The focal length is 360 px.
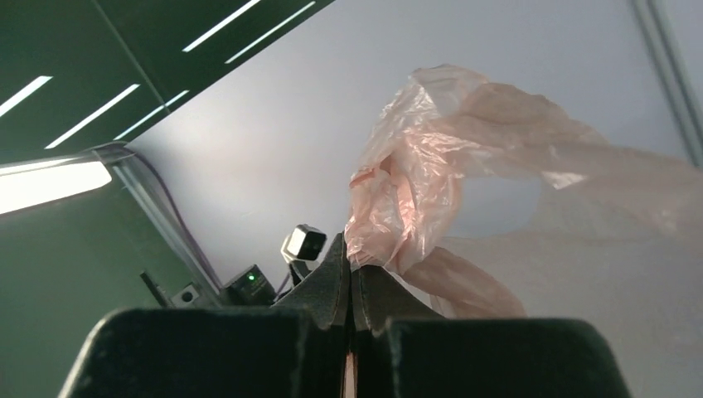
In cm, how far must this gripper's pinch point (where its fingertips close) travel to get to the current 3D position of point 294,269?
30.6

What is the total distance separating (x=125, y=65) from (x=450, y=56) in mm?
812

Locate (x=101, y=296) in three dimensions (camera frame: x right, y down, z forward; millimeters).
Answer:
(-466, 179, 652)

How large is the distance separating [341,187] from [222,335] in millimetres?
736

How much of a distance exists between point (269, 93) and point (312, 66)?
10.3cm

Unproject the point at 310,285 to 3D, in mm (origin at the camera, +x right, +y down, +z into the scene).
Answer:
(-11, 21, 89)

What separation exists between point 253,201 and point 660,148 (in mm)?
840

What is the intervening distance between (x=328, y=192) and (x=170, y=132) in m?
0.366

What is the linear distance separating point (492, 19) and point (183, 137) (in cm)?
66.3

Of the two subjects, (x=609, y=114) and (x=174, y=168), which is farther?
(x=174, y=168)

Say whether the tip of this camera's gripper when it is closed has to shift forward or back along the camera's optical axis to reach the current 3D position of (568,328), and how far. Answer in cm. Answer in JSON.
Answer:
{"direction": "back", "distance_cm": 11.7}

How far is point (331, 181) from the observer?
763 millimetres

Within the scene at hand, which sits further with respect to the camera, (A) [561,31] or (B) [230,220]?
(B) [230,220]

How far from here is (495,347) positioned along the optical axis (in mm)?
31

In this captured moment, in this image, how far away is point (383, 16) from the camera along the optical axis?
67.0 cm

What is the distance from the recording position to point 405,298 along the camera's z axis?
0.081 metres

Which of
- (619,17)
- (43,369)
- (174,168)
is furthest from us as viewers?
(174,168)

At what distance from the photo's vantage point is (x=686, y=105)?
65.9cm

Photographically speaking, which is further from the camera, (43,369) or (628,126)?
(628,126)

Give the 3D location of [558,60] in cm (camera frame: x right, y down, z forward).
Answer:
(38.4, -26.0, 66.7)

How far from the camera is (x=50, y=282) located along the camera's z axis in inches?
23.29

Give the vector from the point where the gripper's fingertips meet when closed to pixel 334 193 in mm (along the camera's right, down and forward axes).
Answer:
(-42, -29, 620)

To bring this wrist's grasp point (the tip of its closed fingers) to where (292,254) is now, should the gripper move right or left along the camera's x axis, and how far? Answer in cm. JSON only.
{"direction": "left", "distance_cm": 8.0}

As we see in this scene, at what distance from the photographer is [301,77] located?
0.712 meters

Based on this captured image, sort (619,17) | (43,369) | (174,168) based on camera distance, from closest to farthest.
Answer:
(43,369) < (619,17) < (174,168)

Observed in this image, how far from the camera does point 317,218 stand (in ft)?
2.586

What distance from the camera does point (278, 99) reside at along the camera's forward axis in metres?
0.728
